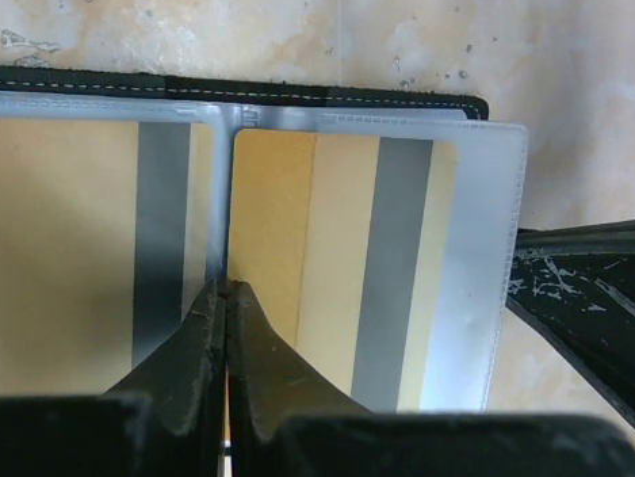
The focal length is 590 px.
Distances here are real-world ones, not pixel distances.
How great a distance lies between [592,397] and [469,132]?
0.156 meters

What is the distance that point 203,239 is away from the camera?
139mm

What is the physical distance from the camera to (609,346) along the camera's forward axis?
0.173 meters

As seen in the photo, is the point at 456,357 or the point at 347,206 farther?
the point at 456,357

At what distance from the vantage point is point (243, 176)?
5.55 inches

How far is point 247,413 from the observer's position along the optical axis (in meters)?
0.072

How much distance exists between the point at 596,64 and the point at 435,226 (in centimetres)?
9.6

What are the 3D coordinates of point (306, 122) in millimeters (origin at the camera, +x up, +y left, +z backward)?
(29, 3, -147)

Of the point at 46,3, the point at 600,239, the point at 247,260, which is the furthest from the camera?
the point at 600,239

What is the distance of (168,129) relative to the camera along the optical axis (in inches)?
5.00

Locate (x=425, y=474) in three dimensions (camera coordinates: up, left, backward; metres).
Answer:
(-0.012, -0.006, -0.032)

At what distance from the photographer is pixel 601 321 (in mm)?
173

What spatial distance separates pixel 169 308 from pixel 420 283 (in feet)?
0.223

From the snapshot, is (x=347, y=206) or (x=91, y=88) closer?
(x=91, y=88)

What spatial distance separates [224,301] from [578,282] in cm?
10.3

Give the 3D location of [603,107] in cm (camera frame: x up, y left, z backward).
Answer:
(4.5, -9.7, -21.6)

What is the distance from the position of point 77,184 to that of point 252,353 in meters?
0.056

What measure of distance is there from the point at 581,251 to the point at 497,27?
7.0 cm

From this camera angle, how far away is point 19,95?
110 mm

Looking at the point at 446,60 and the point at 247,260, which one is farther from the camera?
the point at 446,60

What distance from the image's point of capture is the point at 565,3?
19.4 cm

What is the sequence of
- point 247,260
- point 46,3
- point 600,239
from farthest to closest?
point 600,239
point 247,260
point 46,3

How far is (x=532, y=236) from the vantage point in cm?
18.6
